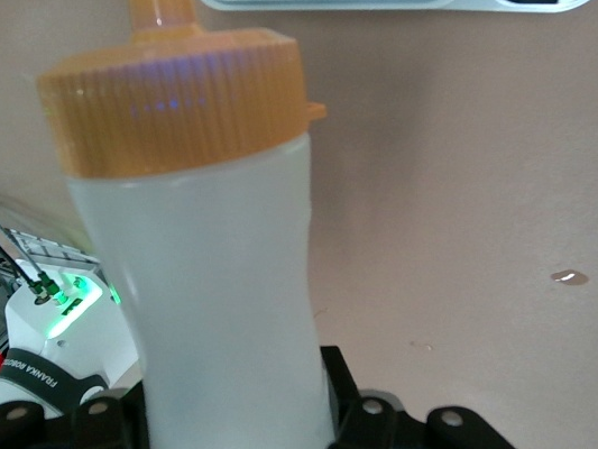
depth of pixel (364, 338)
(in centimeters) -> That's 43.8 centimeters.
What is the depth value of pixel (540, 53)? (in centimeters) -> Roughly 22.2 centimeters from the viewpoint.
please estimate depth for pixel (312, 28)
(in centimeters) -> Approximately 25.6 centimeters.
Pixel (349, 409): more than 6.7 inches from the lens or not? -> No.
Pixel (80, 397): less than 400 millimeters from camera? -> No.
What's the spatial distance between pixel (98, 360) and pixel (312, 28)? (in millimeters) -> My estimate is 467 millimeters.
